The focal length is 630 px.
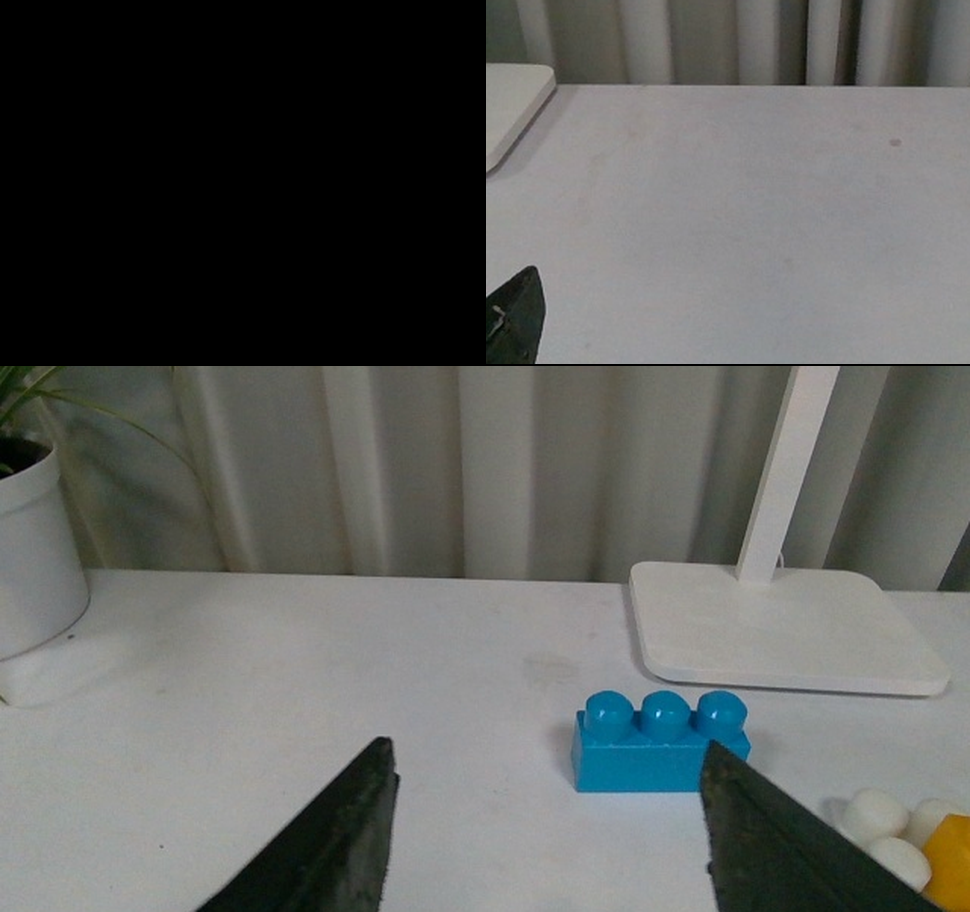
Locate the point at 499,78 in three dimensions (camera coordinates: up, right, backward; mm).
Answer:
(92, -203, -557)

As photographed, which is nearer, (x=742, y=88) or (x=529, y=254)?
(x=529, y=254)

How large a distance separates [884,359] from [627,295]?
140 mm

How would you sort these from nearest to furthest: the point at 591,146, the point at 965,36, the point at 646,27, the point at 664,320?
the point at 664,320, the point at 591,146, the point at 965,36, the point at 646,27

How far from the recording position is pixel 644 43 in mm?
592

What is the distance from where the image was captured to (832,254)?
0.372 m

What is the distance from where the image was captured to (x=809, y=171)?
445 millimetres

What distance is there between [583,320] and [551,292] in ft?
0.101

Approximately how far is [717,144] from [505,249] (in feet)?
0.567

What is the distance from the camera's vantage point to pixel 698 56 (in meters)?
0.618

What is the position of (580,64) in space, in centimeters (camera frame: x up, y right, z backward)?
(11.9, -14.9, -63.1)

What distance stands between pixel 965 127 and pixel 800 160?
0.142 m

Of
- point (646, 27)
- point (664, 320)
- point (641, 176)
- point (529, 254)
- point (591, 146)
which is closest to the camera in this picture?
point (664, 320)

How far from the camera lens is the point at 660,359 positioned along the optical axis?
31.4cm

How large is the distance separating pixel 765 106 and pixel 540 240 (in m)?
0.227

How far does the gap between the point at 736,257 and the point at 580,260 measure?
9.3 centimetres

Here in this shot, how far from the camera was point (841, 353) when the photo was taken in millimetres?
311

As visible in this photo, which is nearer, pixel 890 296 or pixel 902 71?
pixel 890 296

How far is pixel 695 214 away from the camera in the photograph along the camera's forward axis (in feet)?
1.346

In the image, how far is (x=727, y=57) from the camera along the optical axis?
617 millimetres

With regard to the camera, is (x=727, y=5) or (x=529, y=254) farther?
(x=727, y=5)

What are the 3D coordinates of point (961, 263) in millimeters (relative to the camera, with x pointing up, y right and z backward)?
(-46, 133, -361)

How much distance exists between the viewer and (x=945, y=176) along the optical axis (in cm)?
43.5
